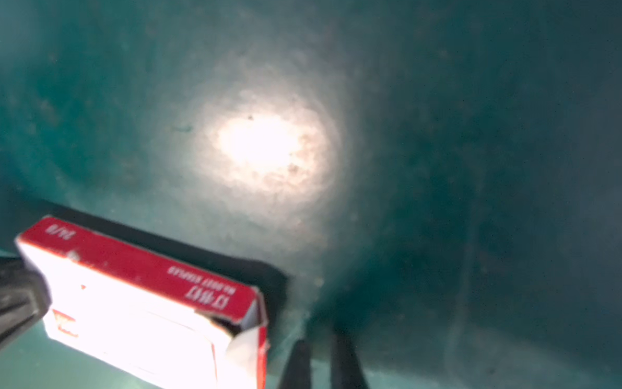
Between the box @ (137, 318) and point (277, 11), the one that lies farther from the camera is the box @ (137, 318).
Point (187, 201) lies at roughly nine centimetres from the camera.
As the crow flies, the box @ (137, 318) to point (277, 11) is eight centimetres.
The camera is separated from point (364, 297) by nine centimetres.
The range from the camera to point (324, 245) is eight centimetres.
